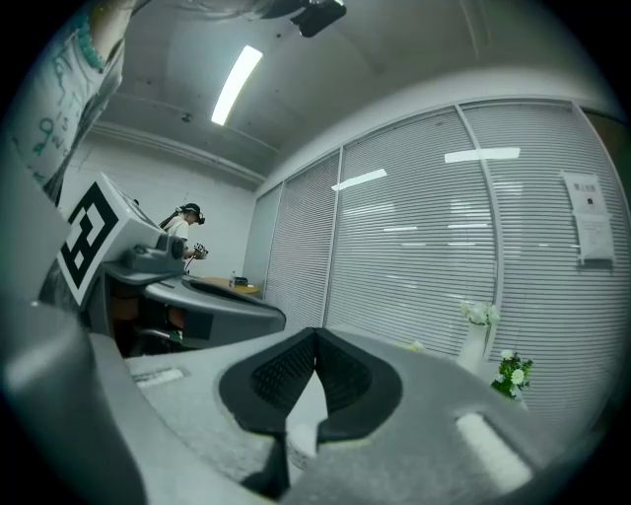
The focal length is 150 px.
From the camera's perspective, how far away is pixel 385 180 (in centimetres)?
104.0

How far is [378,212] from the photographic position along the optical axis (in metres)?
1.048

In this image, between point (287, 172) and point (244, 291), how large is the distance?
1945mm

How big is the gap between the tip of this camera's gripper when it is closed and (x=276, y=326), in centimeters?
2.6

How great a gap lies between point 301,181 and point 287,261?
1.097 m

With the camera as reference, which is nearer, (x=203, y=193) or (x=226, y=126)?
(x=226, y=126)

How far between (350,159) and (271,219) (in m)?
1.509

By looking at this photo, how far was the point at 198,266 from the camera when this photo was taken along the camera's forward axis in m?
2.384

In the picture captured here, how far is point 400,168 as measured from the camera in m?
0.951

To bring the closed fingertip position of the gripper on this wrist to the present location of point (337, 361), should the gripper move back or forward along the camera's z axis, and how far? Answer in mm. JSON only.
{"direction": "back", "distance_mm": 29}

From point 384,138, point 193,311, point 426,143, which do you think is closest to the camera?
point 193,311

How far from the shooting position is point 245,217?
3066 mm

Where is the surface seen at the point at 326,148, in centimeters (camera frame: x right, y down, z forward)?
(13.4, -129.2, 162.7)

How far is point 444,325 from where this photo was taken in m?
0.614

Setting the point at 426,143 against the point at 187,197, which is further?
the point at 187,197

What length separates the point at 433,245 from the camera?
29.35 inches

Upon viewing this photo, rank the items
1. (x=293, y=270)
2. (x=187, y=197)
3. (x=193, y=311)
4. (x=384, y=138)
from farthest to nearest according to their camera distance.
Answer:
1. (x=187, y=197)
2. (x=293, y=270)
3. (x=384, y=138)
4. (x=193, y=311)

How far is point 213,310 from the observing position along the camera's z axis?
0.262 feet

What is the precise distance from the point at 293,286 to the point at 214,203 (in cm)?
254.9

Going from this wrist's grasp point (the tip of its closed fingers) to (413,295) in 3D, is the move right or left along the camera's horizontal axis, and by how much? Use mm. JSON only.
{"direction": "right", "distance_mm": 592}

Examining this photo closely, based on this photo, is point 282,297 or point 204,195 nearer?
point 282,297

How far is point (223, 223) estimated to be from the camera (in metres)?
2.752

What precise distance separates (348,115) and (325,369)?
7.542ft

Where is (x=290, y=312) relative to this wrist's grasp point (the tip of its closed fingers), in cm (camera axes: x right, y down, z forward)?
(-27.9, 61.6, 146.6)

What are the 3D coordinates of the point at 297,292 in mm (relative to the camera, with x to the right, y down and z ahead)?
(-200, 431, 1545)

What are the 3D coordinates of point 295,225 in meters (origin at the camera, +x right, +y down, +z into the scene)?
(-0.256, -0.330, 1.801)

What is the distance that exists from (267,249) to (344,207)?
4.632 feet
